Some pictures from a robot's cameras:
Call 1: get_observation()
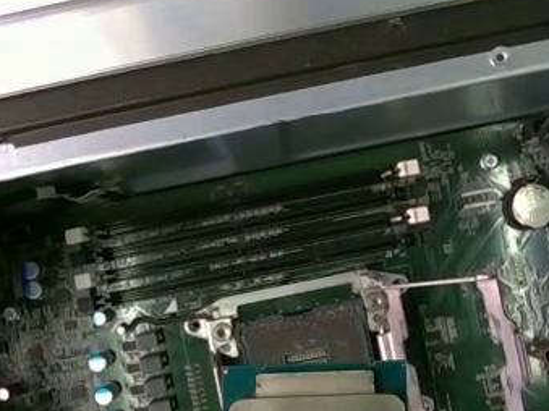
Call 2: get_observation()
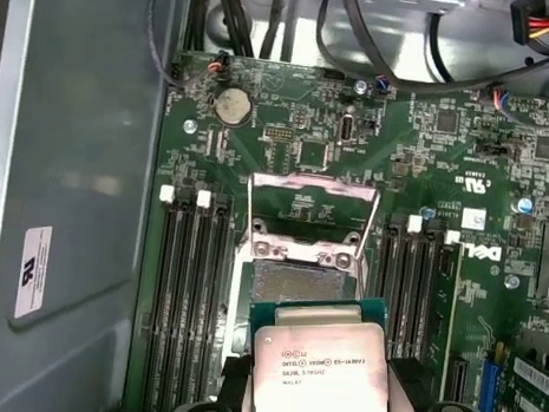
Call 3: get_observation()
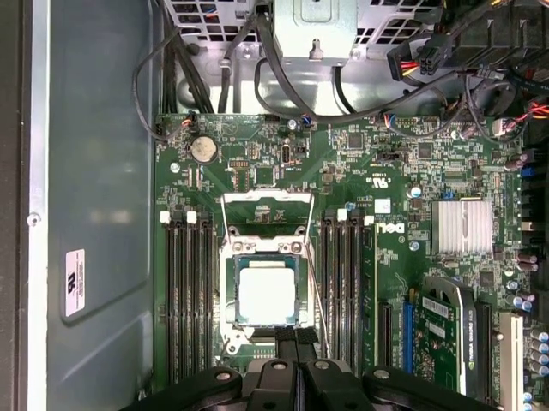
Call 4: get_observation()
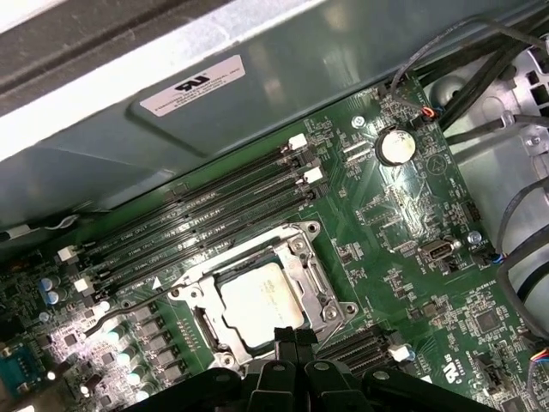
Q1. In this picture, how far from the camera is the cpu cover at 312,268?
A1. 20.3 cm

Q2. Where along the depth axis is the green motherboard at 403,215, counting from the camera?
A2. 20.7 cm

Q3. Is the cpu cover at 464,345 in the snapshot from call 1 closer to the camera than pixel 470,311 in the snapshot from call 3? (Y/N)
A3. N

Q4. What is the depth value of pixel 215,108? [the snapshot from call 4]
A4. 12.4 cm

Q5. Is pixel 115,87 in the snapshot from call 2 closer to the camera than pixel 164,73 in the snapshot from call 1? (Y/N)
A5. N

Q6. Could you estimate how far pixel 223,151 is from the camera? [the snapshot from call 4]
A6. 20.1 cm

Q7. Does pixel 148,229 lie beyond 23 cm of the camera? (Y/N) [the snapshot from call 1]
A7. Y

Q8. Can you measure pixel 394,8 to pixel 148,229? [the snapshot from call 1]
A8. 16.0 cm

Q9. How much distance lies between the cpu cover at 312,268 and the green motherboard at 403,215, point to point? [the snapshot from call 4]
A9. 6.5 cm

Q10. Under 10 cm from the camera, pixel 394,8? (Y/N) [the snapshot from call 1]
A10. N

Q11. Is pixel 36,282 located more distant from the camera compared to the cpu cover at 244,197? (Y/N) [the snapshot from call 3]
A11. N

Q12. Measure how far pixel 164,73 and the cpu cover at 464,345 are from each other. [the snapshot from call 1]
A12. 20.2 cm

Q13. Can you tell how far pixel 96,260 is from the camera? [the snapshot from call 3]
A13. 18.5 cm

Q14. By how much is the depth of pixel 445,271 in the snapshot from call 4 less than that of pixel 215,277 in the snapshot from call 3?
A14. 6.5 cm

